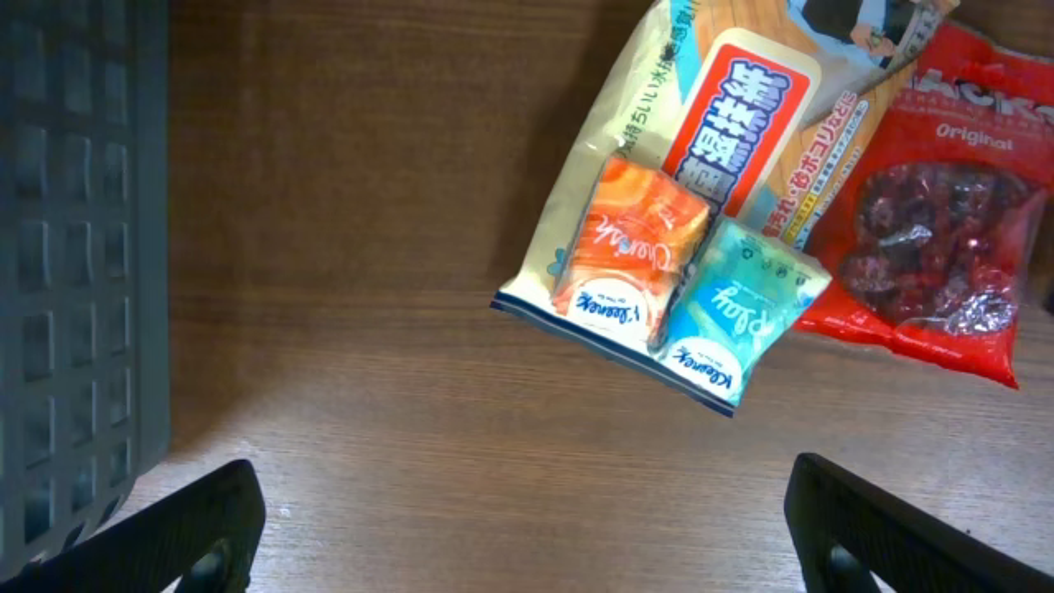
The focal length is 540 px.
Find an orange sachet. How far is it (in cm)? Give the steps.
Position in the image: (643, 229)
Opposite edges: (601, 328), (664, 175)
Size in the image = √((664 − 601)² + (328 − 175)²) = 165 px
Physical size ≈ 7.4 cm
Depth = focal length × physical size / size in the image = 540 × 7.4 / 165 = 24.2 cm
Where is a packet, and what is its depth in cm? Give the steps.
Position in the image: (924, 233)
Opposite edges: (901, 352), (987, 41)
Size in the image = √((987 − 901)² + (352 − 41)²) = 323 px
Physical size ≈ 15.6 cm
Depth = focal length × physical size / size in the image = 540 × 15.6 / 323 = 26.1 cm
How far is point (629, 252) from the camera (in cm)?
24.1
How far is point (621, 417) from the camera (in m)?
0.300
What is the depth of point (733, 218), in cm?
23.9
